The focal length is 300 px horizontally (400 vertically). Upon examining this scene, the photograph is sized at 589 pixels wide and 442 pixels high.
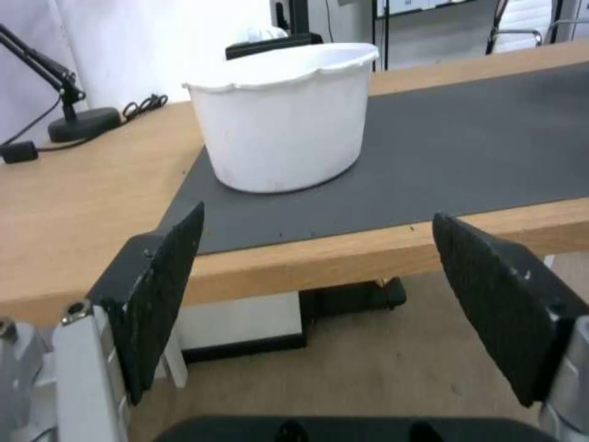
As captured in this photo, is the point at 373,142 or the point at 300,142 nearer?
the point at 300,142

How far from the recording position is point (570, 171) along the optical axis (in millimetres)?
283

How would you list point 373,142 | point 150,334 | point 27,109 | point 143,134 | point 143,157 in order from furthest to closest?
1. point 27,109
2. point 143,134
3. point 143,157
4. point 373,142
5. point 150,334

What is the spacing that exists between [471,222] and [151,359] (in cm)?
24.4

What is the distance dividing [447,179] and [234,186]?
221 millimetres

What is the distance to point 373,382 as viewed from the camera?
1.034 metres

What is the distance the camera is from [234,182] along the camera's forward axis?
322 mm

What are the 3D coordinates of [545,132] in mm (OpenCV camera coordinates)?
(305, -81, 357)

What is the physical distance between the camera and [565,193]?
10.08 inches

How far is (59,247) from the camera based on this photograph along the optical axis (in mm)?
295

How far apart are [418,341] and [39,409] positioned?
48.32 inches

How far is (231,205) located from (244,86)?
94mm

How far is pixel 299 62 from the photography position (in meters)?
0.442

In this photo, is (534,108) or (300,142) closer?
(300,142)

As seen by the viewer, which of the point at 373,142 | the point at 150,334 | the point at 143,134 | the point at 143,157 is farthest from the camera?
the point at 143,134

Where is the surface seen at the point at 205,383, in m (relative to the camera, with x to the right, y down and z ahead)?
(-0.334, 0.460, 1.116)

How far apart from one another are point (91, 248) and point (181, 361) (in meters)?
0.961

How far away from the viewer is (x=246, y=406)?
3.372 feet

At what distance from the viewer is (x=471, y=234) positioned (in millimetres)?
99

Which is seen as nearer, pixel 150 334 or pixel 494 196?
pixel 150 334

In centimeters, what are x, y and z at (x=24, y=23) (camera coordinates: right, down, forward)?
(-65.8, -36.2, 72.0)

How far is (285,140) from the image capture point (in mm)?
283

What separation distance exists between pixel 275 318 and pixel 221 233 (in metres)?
0.910
